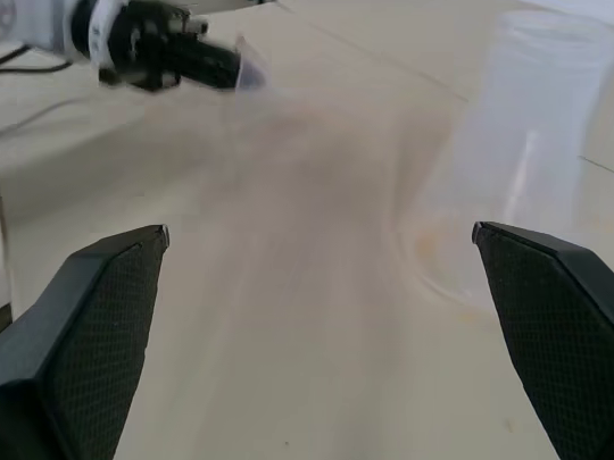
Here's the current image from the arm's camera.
Estimate the distance from the camera to pixel (507,237). Tell me briefly.
Roughly 9.0 cm from the viewpoint.
Pixel (373,53) vs pixel (387,276): how much deeper into the scene is the first? Tell me briefly.
Pixel (373,53) is 24.7 cm farther back.
What distance is the held funnel near (249,65) from the camera at? Tell me briefly.
About 30.5 cm.
From where this photo was taken, how far away is pixel (276,225)? Tell me briefly.
Estimated at 27.4 cm.
